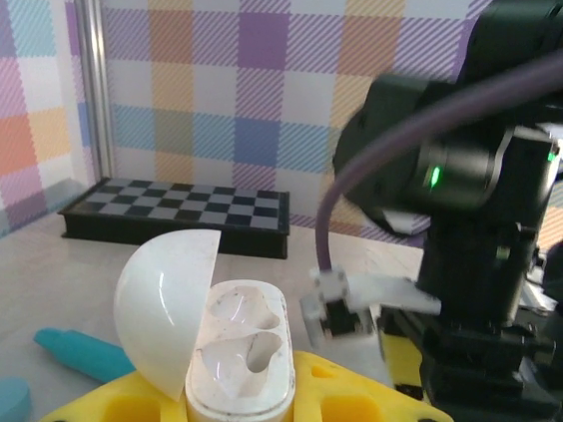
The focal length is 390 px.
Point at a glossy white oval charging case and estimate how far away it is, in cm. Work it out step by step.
Position in the image: (216, 342)
Endpoints: (133, 363), (290, 342)
Apparent span = sqrt((290 - 133)^2 + (363 - 342)^2) = 158 px
Physical span: about 2.8 cm
Depth = focal length * physical span / apparent span = 390 * 2.8 / 158 = 6.9 cm
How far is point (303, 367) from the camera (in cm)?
7.8
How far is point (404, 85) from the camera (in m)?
0.177
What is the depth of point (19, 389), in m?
0.324
